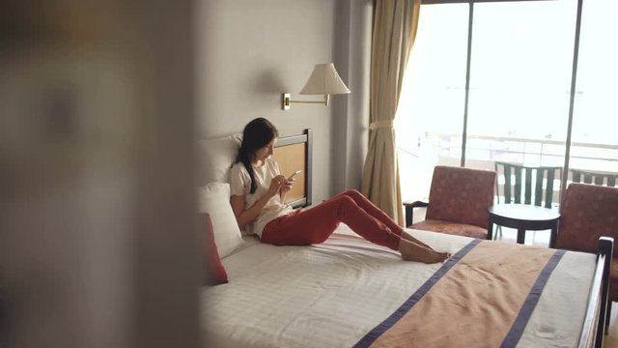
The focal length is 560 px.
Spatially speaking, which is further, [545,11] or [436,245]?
[545,11]

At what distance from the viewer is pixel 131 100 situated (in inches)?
14.1

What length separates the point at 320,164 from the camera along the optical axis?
465 cm

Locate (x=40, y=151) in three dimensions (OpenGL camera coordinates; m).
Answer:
(-0.15, 0.01, -0.32)

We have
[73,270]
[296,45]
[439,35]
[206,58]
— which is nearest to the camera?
[73,270]

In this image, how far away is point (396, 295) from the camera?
250 centimetres

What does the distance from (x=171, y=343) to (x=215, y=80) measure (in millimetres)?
2860

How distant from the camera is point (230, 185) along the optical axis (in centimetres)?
324

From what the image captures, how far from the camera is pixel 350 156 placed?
4941 mm

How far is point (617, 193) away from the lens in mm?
3848

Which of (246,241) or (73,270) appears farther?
(246,241)

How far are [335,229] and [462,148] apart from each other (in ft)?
7.60

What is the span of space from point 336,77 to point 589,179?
2.46 metres

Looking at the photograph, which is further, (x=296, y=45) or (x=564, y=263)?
(x=296, y=45)

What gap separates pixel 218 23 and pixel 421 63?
2.54m

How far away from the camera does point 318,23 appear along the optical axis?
4.41 metres

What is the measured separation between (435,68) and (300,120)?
1703mm

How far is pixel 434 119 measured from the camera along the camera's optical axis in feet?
17.7

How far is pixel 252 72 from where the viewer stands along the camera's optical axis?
11.9ft

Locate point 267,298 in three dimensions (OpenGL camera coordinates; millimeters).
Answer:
(-175, -529, -2408)

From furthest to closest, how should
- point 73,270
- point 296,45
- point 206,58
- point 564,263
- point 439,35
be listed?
point 439,35, point 296,45, point 564,263, point 206,58, point 73,270

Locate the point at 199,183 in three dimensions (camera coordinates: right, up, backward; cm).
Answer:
(-8, -1, -43)

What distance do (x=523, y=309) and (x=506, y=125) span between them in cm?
315
